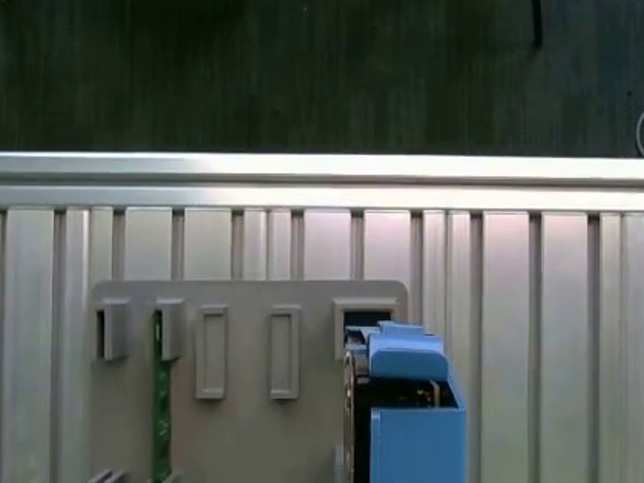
**Quick one: depth of point (157, 308)?**
approx. 0.374 m

**Camera distance of point (440, 436)?**
approx. 0.118 m

**How far off is point (36, 198) from whoever took this picture?**
approx. 0.413 m

**Compute the depth of point (250, 433) in camera coordinates.**
approx. 0.389 m

**Checking: how far is point (379, 293) from my camera right now?**
approx. 0.391 m

